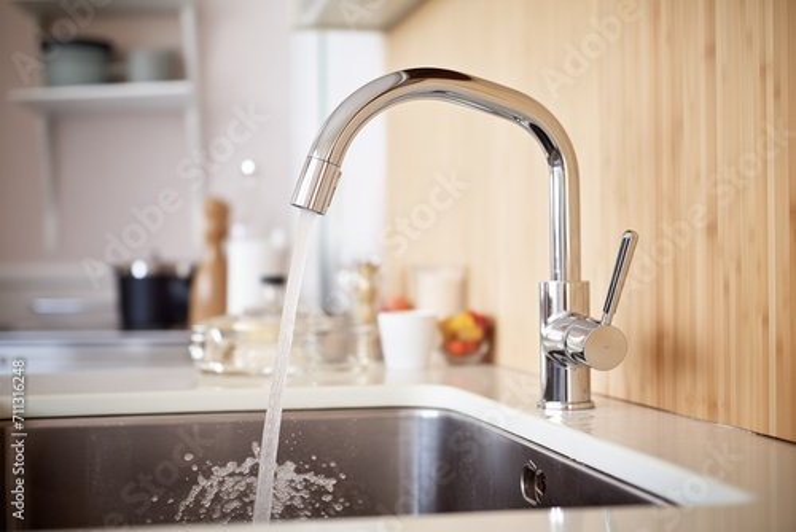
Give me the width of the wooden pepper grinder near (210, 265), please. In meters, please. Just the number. 0.06
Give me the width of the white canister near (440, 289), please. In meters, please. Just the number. 0.09
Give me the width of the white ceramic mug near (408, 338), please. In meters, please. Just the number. 0.09
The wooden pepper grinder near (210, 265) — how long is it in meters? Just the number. 0.27
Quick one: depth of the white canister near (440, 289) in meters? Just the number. 2.69
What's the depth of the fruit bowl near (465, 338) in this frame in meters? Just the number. 2.51
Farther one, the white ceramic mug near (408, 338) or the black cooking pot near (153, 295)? black cooking pot
